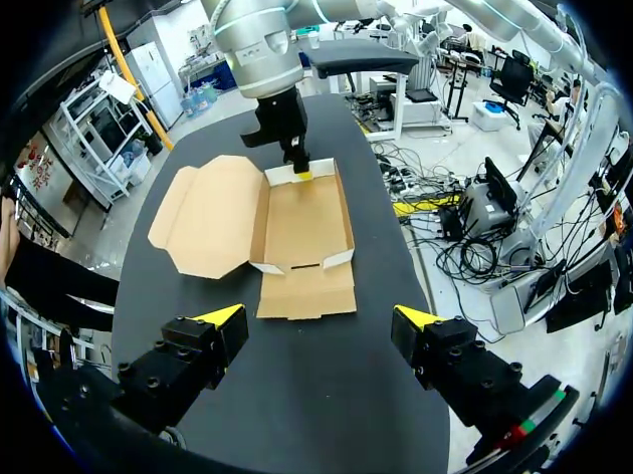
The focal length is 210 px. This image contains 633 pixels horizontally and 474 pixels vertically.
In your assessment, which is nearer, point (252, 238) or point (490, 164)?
point (252, 238)

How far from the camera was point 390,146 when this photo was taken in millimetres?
1545

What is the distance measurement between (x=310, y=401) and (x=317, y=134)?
55.3 centimetres

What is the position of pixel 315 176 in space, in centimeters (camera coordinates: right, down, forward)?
(-0.1, -12.0, 40.8)

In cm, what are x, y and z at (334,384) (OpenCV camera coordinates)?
(2.2, 19.3, 22.9)

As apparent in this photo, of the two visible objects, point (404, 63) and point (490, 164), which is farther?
point (404, 63)

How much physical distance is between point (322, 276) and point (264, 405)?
0.21 m

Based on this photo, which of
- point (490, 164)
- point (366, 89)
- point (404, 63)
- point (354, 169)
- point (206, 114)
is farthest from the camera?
point (206, 114)

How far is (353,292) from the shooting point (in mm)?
285

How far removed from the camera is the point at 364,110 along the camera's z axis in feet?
5.86

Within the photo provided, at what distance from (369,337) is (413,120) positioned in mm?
1860

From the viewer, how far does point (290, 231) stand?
0.35 metres

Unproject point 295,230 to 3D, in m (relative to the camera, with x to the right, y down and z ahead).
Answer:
(-0.034, -0.011, 0.354)

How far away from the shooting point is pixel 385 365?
0.757 ft

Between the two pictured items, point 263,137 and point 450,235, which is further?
point 450,235

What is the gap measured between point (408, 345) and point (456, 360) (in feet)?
0.11

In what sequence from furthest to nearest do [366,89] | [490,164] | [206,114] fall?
[206,114]
[366,89]
[490,164]

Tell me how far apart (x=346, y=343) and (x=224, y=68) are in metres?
4.75

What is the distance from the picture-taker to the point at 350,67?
976 mm

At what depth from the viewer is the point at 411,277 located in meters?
0.28

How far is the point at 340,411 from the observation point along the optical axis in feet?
0.68

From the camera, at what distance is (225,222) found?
1.016ft

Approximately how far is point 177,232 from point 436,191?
4.665 ft
